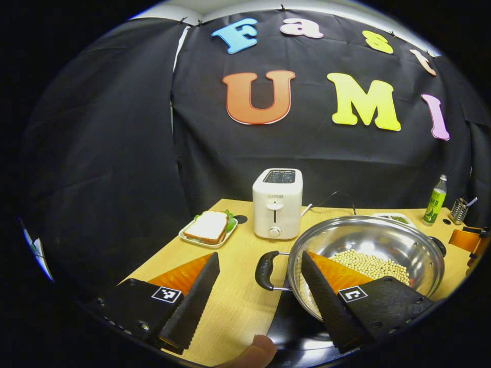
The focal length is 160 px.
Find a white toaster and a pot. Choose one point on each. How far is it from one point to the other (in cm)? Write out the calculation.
White toaster: pixel (277, 184), depth ≈ 39.8 cm
Pot: pixel (378, 236), depth ≈ 26.5 cm
Gap across the image ≈ 23.9 cm
Depth gap = 39.8 - 26.5 = 13.3 cm
Distance = √(gap across the image² + depth gap²) = √(23.9² + 13.3²) = 27.4 cm
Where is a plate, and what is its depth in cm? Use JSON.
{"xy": [184, 238], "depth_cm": 38.9}
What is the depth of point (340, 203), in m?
0.648
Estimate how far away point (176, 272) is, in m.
0.093
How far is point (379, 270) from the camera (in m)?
0.208
